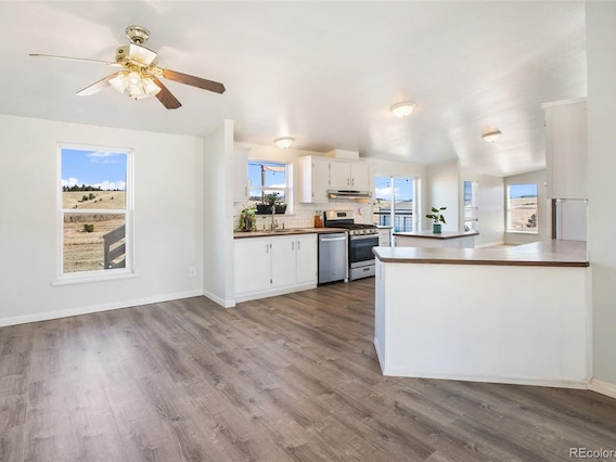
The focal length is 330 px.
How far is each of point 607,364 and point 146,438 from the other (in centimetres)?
296

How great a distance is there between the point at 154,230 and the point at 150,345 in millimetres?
1920

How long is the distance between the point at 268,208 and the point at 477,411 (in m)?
4.18

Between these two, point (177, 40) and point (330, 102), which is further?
point (330, 102)

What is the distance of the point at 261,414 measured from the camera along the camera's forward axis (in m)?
2.05

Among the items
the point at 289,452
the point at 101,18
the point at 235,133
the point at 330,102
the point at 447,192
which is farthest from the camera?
the point at 447,192

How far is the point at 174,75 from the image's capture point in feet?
7.57

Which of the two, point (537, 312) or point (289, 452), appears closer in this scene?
point (289, 452)

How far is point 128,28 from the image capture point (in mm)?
2285

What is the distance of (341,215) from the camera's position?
656cm

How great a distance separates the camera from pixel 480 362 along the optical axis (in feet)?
8.18

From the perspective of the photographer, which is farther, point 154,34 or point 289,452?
point 154,34

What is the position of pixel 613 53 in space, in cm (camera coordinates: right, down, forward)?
(199, -116, 225)

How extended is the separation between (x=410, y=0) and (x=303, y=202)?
3934mm

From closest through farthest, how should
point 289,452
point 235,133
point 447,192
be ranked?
point 289,452
point 235,133
point 447,192

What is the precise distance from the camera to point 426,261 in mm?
2498

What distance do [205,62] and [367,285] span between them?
4.12 metres

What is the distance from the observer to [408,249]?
2.95 m

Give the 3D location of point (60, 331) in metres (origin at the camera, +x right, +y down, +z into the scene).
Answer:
(-2.68, 1.08, 3.43)

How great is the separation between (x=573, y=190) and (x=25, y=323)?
18.2ft

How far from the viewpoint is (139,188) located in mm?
4394

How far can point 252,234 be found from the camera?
15.5ft

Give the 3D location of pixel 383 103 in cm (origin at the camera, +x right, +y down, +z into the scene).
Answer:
(94, -160, 418)
